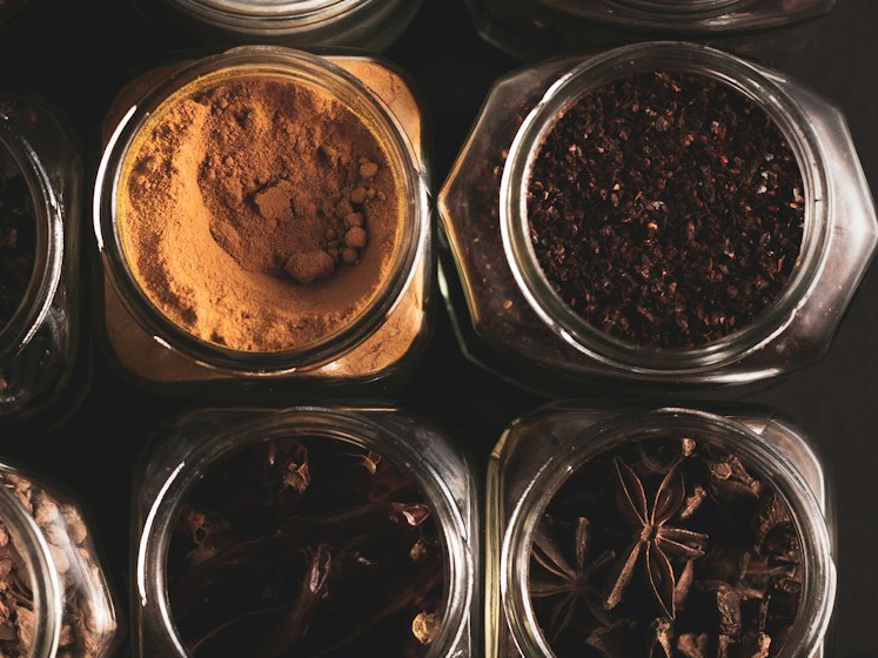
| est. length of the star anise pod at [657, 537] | 0.028 metres. |
